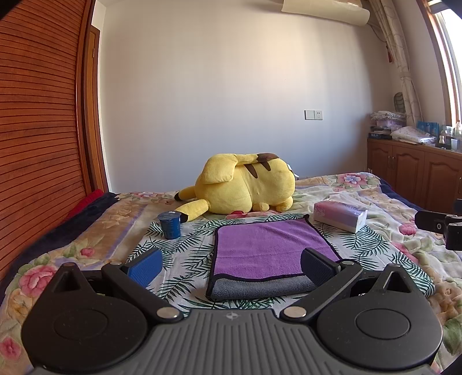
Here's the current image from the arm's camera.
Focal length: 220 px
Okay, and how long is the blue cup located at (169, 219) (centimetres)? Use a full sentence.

Tip to tip, the blue cup located at (169, 219) measures about 7.8 centimetres.

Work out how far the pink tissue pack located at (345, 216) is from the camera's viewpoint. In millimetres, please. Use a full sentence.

The range from the camera to the pink tissue pack located at (345, 216) is 538 millimetres.

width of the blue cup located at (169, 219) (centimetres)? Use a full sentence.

Measured across, the blue cup located at (169, 219) comes to 5.3 centimetres.

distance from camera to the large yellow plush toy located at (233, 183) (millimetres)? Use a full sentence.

Along the camera's viewing axis, the large yellow plush toy located at (233, 183) is 752 millimetres out.

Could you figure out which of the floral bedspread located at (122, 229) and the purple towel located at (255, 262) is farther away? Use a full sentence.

Of the floral bedspread located at (122, 229) and the purple towel located at (255, 262), the more remote from the camera is the floral bedspread.

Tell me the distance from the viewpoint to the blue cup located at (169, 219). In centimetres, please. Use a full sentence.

From the viewpoint of this photo, the blue cup located at (169, 219) is 55.5 centimetres away.

